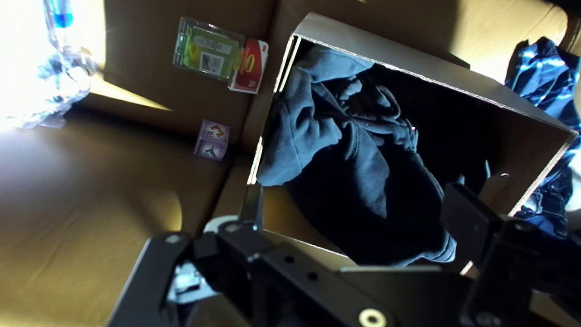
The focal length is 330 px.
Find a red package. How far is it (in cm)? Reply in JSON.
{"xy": [252, 65], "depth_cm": 69.8}
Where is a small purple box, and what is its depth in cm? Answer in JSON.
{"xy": [213, 140], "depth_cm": 73.3}
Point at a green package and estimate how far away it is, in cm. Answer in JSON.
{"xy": [209, 52], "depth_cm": 66.4}
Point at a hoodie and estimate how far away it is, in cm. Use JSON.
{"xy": [327, 136], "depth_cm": 45.9}
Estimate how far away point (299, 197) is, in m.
0.600
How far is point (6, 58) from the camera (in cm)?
61.0
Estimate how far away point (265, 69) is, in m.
0.719
